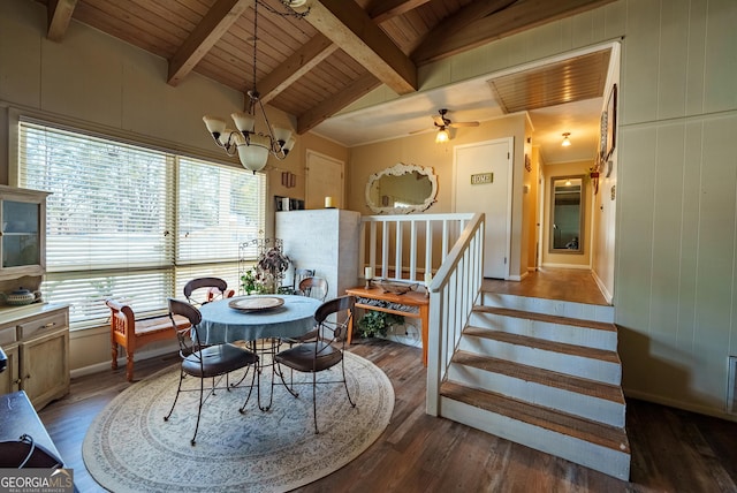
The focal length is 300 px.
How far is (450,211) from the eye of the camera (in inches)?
196

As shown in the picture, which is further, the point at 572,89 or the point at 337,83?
the point at 337,83

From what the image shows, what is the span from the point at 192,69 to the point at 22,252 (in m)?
2.59

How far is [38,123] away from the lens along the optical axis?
2689 millimetres

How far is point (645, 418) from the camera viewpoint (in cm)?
238

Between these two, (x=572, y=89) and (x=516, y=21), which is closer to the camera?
(x=516, y=21)

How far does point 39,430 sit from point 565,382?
2.91 m

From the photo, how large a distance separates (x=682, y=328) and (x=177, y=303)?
3.92 metres

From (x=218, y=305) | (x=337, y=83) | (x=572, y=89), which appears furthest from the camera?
(x=337, y=83)

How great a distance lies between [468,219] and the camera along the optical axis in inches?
144

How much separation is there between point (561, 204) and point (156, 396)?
7.80 meters

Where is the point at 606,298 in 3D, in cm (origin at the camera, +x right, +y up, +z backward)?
(232, -51, -298)

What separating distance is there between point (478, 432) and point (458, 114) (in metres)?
4.06

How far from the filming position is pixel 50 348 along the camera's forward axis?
2.46 m

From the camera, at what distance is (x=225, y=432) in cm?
218

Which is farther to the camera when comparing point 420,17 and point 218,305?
point 420,17

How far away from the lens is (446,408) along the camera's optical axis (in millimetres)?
2365

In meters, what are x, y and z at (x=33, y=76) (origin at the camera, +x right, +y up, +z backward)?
(-2.92, 1.49, -2.66)

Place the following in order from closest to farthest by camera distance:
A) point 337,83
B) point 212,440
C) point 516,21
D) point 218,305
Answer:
point 212,440 < point 218,305 < point 516,21 < point 337,83

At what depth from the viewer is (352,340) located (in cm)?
415

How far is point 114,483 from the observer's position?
1708mm

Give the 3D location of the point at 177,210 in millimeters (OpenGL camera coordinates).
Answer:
(-2283, 435, -3650)

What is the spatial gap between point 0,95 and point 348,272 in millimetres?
3631
